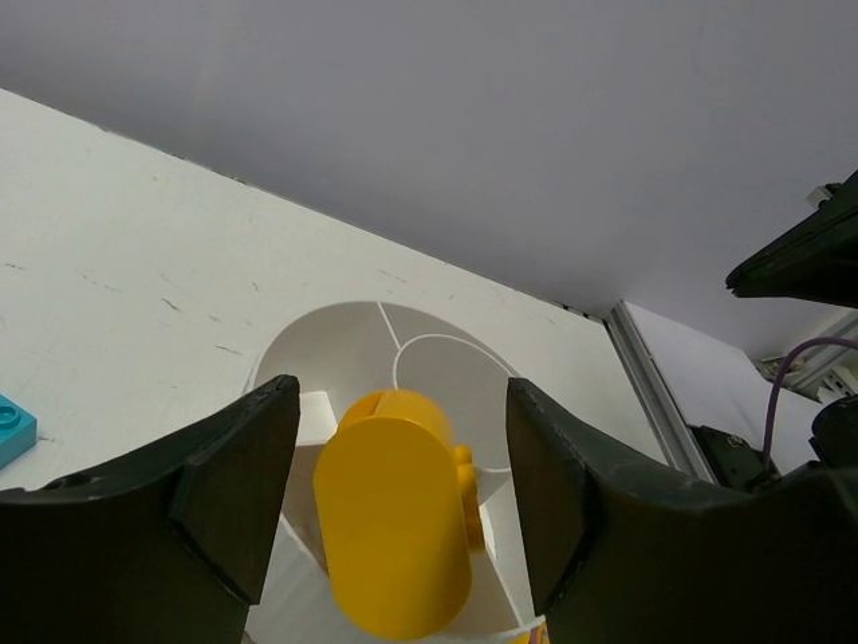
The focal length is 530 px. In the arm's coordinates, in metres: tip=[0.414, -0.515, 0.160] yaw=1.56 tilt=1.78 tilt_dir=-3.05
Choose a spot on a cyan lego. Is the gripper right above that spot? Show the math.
Cyan lego: at (24, 428)
Going straight down, the gripper lands at: (267, 594)
Gap right in the picture ≈ -0.115 m
Gap up in the picture ≈ 0.033 m
Picture right, in the arm's axes = (cos(yaw), sin(yaw)) = (cos(1.56), sin(1.56)) = (0.011, 1.000)
Picture up, in the arm's axes = (-sin(yaw), cos(yaw)) = (-1.000, 0.011)
Move = gap right × picture right + gap up × picture up = -0.115 × (0.011, 1.000) + 0.033 × (-1.000, 0.011) = (-0.034, -0.115) m
New position = tip + move = (0.414, -0.515) + (-0.034, -0.115) = (0.380, -0.630) m
Length of the move = √((-0.034)² + (-0.115)²) = 0.120 m
Lined up (within 0.02 m)? 0.120 ≥ 0.02, so no
